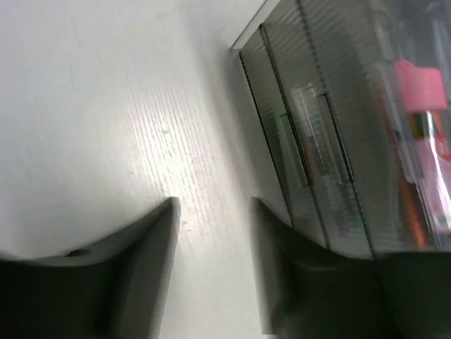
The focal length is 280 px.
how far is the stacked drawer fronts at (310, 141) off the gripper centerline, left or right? 0.075 meters right
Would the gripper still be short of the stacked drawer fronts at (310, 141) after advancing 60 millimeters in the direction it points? Yes
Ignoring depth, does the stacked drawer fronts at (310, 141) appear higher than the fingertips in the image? Yes
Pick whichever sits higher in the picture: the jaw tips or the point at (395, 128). The point at (395, 128)
